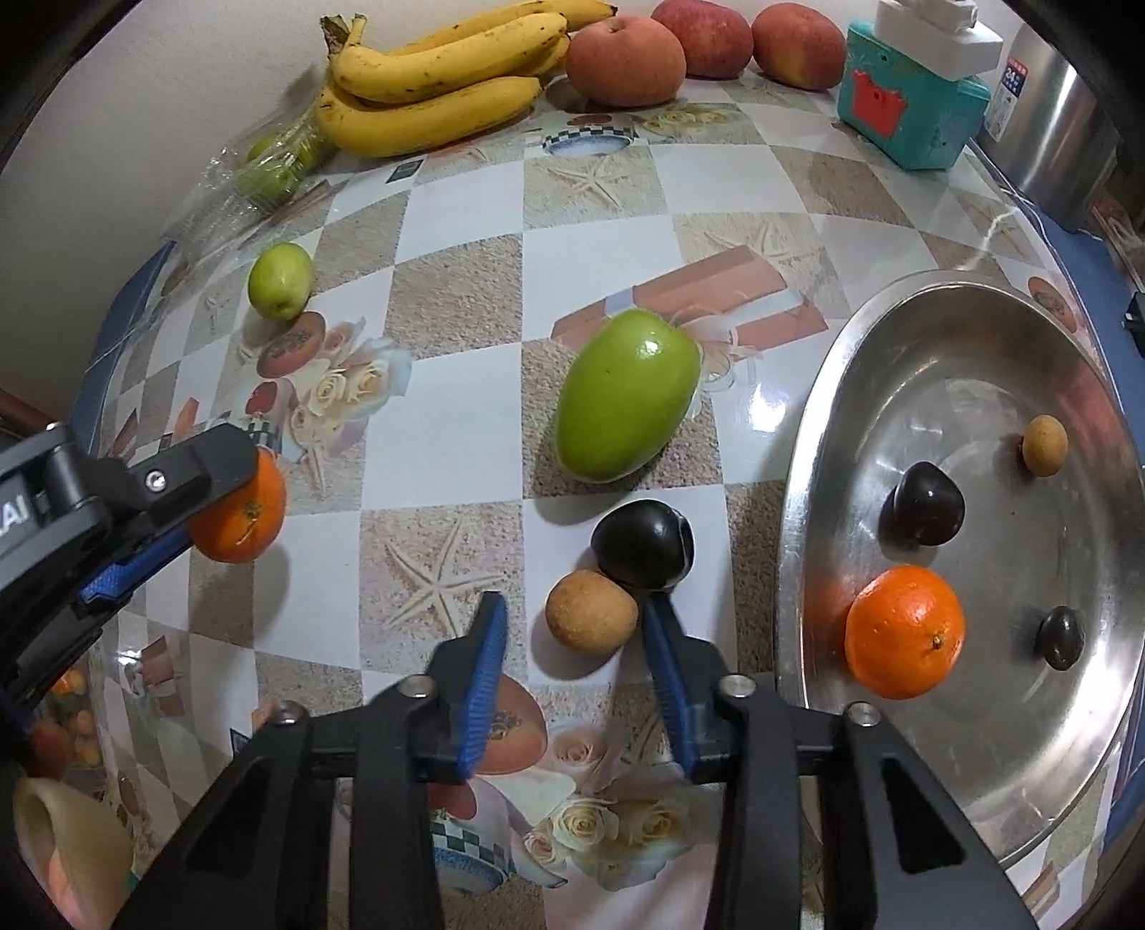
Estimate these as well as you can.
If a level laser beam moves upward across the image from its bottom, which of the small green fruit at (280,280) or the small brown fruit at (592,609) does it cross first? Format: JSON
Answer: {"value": "the small brown fruit"}
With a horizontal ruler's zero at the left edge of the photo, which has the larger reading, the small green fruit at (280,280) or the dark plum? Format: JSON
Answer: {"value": "the dark plum"}
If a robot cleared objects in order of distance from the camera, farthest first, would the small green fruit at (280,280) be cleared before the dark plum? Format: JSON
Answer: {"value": "yes"}
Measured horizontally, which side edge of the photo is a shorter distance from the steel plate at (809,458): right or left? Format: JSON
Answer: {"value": "right"}
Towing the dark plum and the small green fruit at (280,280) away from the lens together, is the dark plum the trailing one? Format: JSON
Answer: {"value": "yes"}
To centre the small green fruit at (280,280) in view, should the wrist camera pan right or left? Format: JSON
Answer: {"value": "left"}
